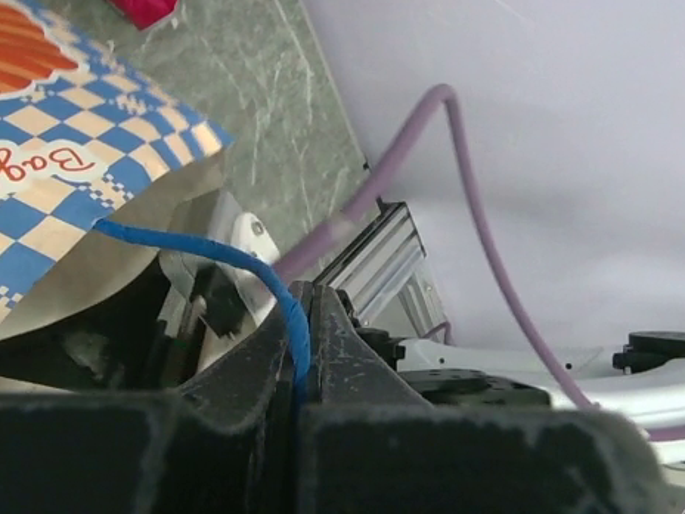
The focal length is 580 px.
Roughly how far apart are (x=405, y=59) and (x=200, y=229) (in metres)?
0.57

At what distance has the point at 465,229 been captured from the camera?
824mm

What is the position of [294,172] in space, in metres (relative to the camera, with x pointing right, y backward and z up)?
(-0.056, -0.673, 0.100)

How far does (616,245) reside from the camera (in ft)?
2.39

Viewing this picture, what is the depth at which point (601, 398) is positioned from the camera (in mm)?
343

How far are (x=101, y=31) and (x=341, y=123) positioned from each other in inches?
13.09

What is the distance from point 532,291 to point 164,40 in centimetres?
58.9

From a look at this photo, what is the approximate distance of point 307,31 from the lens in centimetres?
70.1

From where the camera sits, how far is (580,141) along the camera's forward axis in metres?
0.67

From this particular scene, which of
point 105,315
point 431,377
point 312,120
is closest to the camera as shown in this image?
point 105,315

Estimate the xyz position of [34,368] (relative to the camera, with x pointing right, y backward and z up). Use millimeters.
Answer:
(-156, -293, -56)

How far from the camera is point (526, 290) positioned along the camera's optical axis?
83.4 centimetres

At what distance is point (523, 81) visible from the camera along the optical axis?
66.0 cm

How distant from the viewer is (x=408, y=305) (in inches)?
35.46

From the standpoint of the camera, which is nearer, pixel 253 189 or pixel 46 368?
pixel 46 368

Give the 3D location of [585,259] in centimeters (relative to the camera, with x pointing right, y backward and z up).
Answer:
(31.9, -76.0, -0.2)

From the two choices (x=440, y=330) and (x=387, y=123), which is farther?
(x=440, y=330)

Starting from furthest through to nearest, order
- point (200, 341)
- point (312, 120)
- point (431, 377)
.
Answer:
point (312, 120)
point (431, 377)
point (200, 341)

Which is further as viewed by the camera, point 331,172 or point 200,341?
point 331,172

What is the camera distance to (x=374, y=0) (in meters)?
0.69

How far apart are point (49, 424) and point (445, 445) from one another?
0.077 ft

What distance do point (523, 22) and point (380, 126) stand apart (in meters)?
0.24

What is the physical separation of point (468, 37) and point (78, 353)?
0.56 m
